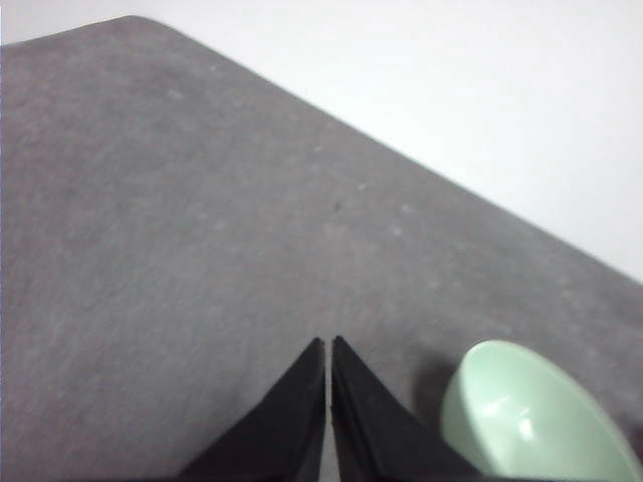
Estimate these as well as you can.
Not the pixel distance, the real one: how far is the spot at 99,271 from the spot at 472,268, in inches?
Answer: The vector from the spot at 99,271 to the spot at 472,268 has a length of 15.8in.
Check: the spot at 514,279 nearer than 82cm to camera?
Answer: Yes
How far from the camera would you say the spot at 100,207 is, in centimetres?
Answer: The distance from the camera to the spot at 100,207 is 31.6cm.
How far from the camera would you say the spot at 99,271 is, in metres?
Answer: In this image, the depth of the spot at 99,271 is roughly 0.274m.
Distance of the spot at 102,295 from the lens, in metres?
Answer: In camera coordinates, the spot at 102,295 has a depth of 0.262m.
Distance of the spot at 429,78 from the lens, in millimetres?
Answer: From the lens, the spot at 429,78 is about 673mm away.
